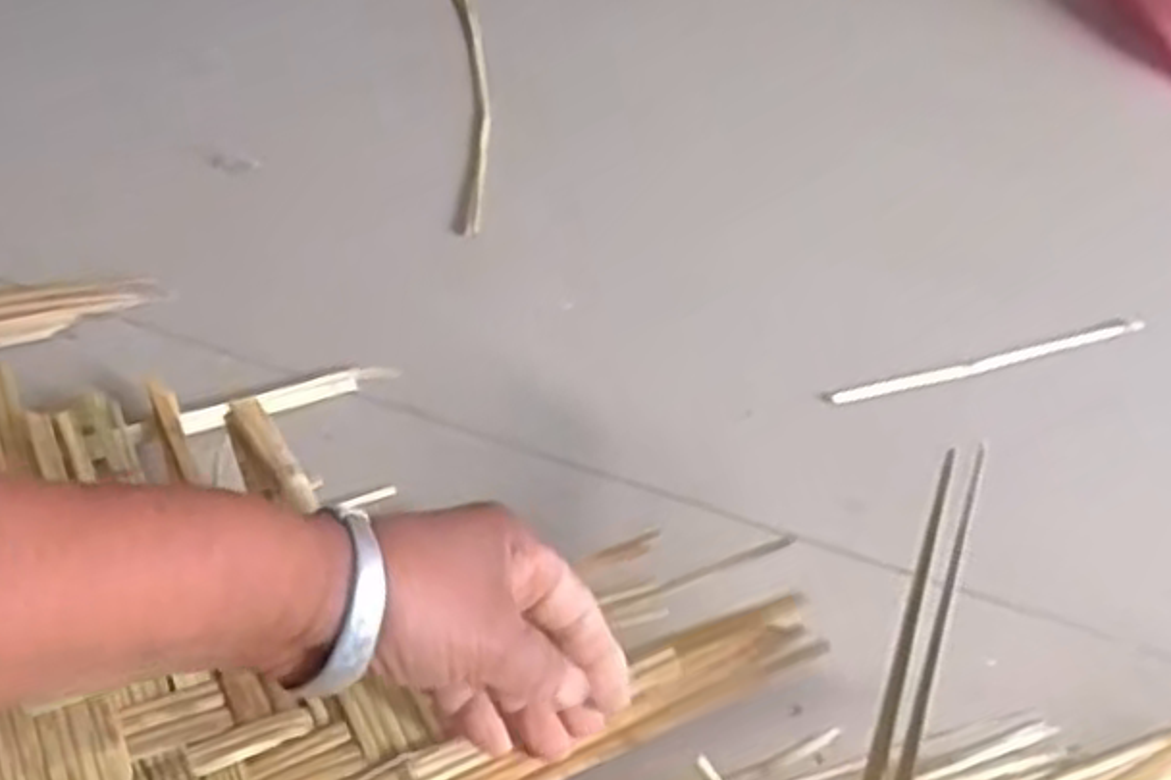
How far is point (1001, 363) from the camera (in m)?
0.64
